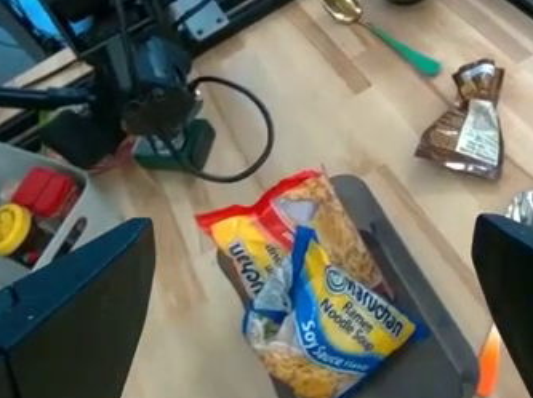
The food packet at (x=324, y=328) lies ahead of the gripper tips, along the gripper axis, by 7.7in.
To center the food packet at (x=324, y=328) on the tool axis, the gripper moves 0.8in to the right and 7.1in down.
